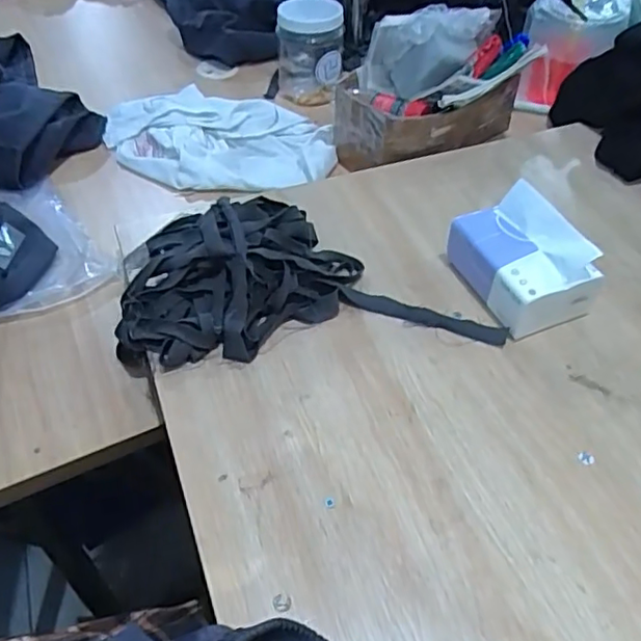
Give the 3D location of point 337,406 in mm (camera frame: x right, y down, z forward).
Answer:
(14, 71, 514)

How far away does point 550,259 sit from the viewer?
21.39 inches

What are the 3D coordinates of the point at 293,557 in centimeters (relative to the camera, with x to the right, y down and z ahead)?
(-1.9, 16.3, 42.8)

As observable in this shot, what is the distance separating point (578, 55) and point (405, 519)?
70.4 centimetres

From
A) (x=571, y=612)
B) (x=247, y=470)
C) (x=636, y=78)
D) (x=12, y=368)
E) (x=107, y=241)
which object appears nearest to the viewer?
(x=571, y=612)

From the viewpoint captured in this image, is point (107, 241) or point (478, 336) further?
point (107, 241)

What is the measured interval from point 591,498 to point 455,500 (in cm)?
10.2

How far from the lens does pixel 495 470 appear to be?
1.578 ft

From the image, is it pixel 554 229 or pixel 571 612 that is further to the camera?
pixel 554 229

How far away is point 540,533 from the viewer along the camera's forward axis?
44.9 centimetres

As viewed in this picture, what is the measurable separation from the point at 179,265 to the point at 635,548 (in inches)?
16.84

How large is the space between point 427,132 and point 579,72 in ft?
0.870

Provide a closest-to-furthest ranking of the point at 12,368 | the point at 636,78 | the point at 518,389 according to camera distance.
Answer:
the point at 518,389
the point at 12,368
the point at 636,78

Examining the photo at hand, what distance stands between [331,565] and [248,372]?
0.177 metres

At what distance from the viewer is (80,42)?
104.1 centimetres

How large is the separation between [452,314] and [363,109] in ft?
0.999

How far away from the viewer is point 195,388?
52.2cm

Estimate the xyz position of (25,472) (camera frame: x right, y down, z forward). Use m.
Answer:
(-0.243, 0.125, 0.506)

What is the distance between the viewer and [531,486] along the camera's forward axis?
474 millimetres

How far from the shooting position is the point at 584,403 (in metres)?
0.521

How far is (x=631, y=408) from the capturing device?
0.518 m

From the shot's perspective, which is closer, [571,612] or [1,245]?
[571,612]

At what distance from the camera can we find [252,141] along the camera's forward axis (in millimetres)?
818
